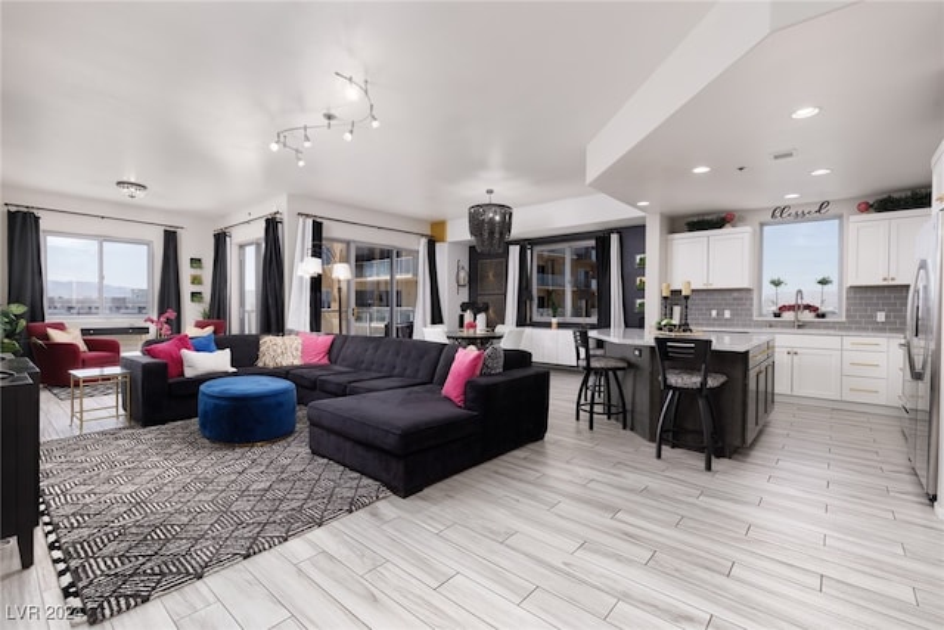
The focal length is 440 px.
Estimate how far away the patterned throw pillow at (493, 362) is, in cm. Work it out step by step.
Endpoints: (492, 344), (492, 375)
Physical size ~ 25.1 cm
Apparent size = 375 - 344 = 31 px
Depth = focal length * physical size / apparent size = 440 * 25.1 / 31 = 356.3 cm
